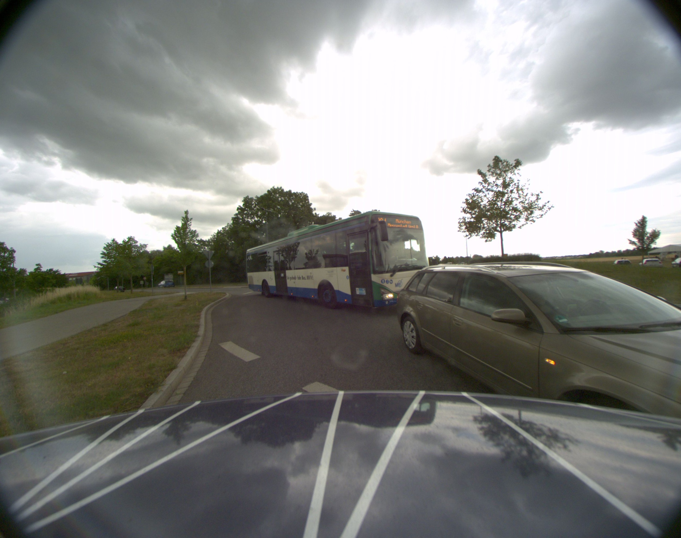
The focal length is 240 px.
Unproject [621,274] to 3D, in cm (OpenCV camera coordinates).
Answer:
(1254, 13, 1072)

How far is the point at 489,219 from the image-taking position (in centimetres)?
1642

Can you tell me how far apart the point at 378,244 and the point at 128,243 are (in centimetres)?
3007

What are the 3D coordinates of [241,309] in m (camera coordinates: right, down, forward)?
(-4.40, 1.66, 10.50)

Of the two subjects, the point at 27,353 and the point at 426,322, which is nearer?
the point at 426,322

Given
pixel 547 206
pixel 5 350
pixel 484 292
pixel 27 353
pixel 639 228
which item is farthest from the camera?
pixel 639 228

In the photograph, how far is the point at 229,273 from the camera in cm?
4637

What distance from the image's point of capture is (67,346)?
5.66 m

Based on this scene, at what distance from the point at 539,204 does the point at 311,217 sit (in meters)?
32.8

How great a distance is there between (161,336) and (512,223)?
66.2 ft

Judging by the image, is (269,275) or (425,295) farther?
(269,275)

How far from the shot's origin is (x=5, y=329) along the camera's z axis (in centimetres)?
859

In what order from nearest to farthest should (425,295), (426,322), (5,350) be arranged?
(426,322)
(425,295)
(5,350)

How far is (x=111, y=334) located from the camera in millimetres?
6748

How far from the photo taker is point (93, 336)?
657cm

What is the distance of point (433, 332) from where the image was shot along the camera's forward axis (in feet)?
10.1

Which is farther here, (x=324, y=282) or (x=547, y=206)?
(x=547, y=206)

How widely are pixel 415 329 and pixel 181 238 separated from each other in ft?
47.5

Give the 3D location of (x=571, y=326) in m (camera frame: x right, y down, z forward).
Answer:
(2.15, 0.51, 2.24)

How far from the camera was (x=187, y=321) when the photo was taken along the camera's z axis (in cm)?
786

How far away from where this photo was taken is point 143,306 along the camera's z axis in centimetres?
1359

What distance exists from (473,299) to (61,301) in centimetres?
2569

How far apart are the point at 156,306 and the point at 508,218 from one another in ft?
71.2
